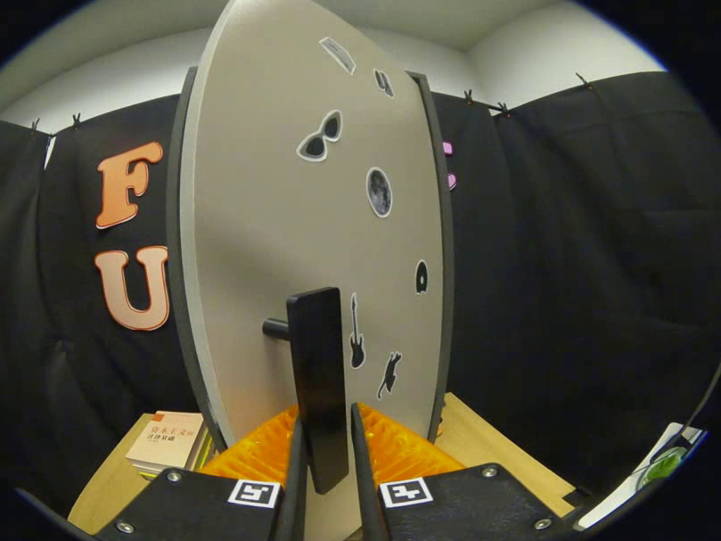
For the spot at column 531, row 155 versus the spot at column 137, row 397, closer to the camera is the spot at column 137, row 397.
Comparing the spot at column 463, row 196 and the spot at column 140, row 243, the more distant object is the spot at column 463, row 196.
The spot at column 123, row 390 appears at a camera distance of 27.6 inches.
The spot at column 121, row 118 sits 25.9 inches from the camera.
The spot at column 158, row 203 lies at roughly 27.9 inches from the camera.
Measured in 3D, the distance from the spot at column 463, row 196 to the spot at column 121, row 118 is 52.7 inches.
